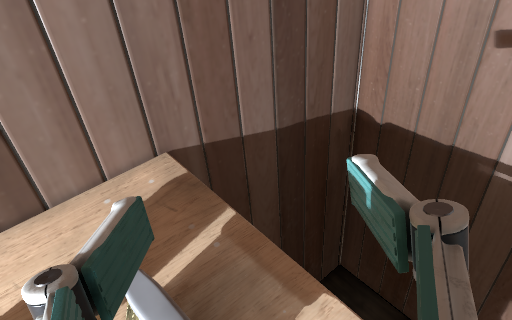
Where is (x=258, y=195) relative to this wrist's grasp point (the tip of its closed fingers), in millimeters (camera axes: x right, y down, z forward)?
(10, 66, 782)

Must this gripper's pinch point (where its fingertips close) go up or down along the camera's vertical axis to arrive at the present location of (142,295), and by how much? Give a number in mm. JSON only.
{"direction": "down", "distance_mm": 118}

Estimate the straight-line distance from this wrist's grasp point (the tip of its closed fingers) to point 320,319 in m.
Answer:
0.305

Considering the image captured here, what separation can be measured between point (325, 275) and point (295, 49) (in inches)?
38.19

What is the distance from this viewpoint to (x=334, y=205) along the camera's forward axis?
1253 mm

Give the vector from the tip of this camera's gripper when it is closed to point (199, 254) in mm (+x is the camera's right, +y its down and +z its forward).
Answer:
(-72, 103, 335)

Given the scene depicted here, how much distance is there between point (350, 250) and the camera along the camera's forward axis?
141.4 cm

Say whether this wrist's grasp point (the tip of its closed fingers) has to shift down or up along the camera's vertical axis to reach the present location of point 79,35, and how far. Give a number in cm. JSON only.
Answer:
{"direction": "up", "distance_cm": 19.5}

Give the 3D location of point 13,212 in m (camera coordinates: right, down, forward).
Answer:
(-0.365, 0.079, 0.568)

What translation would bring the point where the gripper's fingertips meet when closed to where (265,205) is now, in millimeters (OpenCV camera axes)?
(29, 96, 821)

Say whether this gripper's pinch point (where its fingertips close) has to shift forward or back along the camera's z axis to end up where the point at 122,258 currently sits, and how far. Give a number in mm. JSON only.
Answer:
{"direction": "back", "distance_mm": 19}

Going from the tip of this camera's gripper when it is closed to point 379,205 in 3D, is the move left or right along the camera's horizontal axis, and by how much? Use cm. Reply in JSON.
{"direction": "right", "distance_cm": 4.8}

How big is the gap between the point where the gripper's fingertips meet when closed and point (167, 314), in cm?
25.5

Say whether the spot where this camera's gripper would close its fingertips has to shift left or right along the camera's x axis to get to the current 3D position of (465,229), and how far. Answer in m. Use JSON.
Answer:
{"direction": "right", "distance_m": 0.067}

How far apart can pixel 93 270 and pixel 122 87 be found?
0.512 meters

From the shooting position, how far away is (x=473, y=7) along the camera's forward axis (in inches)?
28.60

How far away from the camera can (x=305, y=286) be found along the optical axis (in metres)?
0.456

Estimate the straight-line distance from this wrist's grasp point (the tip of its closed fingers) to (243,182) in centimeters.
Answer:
72.1

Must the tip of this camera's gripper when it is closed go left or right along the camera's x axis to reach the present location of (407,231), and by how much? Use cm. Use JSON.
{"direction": "right", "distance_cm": 5.7}

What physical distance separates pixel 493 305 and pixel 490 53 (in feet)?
2.228
